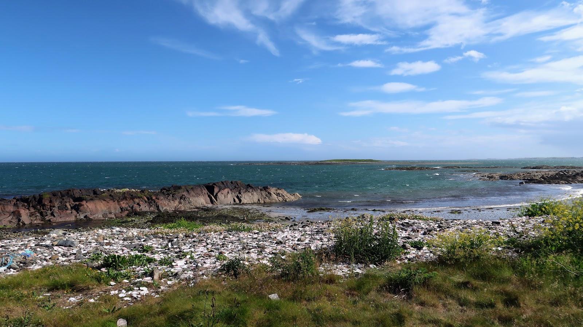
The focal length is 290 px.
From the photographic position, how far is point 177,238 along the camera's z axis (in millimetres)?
15016

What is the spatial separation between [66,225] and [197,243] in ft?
58.1

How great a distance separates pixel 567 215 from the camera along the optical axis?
8609 millimetres

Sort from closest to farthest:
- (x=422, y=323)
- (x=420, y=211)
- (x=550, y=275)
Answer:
(x=422, y=323), (x=550, y=275), (x=420, y=211)

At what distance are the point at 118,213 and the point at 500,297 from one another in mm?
30373

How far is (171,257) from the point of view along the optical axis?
10.8 meters

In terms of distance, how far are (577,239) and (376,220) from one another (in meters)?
13.8

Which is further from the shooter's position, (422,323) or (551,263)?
(551,263)

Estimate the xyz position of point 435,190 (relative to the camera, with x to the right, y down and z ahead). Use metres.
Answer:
(23.53, 4.48, 47.53)

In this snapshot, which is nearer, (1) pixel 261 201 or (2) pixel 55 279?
(2) pixel 55 279

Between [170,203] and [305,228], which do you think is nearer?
[305,228]

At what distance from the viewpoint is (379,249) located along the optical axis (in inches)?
404

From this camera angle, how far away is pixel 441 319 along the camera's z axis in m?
5.94

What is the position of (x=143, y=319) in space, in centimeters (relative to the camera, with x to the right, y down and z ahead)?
(-311, 329, 614)

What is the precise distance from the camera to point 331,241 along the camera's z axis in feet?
43.9

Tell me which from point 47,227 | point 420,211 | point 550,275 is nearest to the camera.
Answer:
point 550,275

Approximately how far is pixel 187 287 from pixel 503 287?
796cm

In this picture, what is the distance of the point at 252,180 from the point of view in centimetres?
7212

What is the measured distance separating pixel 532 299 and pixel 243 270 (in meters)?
7.22

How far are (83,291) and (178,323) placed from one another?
373 centimetres

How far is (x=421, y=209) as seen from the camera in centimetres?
3006

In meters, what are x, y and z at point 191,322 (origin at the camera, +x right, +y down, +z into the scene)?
(-2.01, 3.18, 5.85)

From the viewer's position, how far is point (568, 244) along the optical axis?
330 inches
